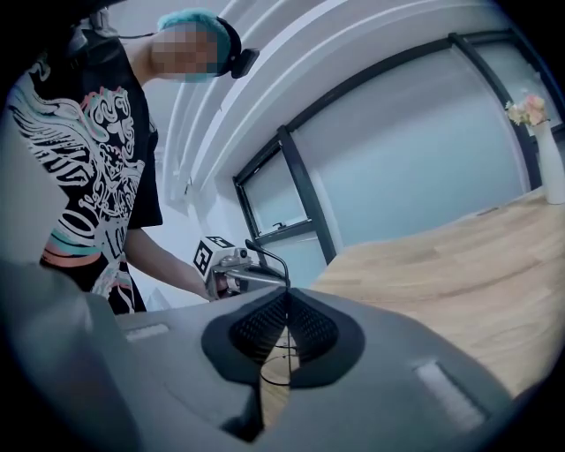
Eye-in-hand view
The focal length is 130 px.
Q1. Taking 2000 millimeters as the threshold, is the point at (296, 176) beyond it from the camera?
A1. No.

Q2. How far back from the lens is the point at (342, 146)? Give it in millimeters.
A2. 876 millimeters.

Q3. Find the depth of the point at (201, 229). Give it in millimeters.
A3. 1894 millimeters.

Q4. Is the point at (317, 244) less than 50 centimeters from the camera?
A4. No.

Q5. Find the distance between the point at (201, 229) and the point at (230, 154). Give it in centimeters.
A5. 129.5 centimeters.

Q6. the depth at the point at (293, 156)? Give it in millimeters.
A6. 1044 millimeters.

